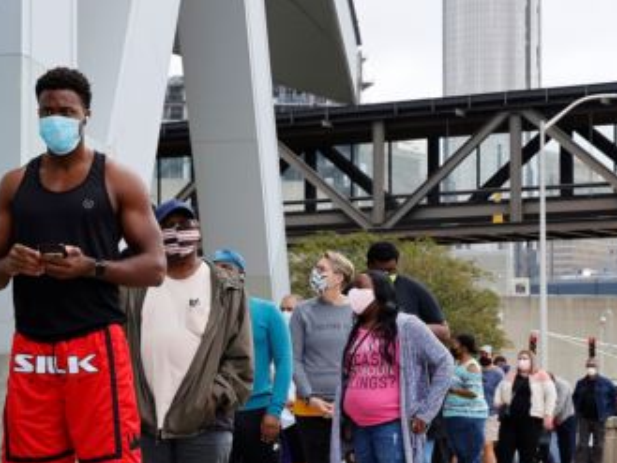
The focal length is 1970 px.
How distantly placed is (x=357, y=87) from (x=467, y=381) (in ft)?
63.6

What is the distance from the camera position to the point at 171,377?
820cm

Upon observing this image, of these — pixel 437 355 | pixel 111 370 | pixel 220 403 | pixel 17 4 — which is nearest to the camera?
pixel 111 370

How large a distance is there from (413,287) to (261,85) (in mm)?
10631

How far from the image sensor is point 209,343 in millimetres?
8220

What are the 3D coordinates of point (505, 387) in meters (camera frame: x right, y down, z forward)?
(2.60, 2.06, 26.23)

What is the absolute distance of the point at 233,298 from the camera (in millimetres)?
8407

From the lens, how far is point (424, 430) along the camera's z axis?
10421 mm

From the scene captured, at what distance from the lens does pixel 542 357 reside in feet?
113

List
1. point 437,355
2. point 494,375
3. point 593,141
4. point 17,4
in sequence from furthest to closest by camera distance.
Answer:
point 593,141 > point 494,375 > point 17,4 > point 437,355

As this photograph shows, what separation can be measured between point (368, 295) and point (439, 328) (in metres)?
1.87

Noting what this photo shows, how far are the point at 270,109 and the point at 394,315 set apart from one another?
13.6 meters

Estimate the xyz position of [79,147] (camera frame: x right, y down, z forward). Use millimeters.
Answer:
(-831, -306, 7133)

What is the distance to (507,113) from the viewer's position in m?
63.0

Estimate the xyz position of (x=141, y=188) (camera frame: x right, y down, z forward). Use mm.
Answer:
(-610, -158, 7193)

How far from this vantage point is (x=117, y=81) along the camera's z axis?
16951 mm

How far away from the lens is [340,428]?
1077 centimetres

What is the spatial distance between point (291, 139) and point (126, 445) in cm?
5985

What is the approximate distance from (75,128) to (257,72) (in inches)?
631

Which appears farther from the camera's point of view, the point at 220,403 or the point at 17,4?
the point at 17,4

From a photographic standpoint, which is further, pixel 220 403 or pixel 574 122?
pixel 574 122

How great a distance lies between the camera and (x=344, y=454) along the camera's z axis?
458 inches

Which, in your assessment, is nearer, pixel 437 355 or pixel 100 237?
pixel 100 237
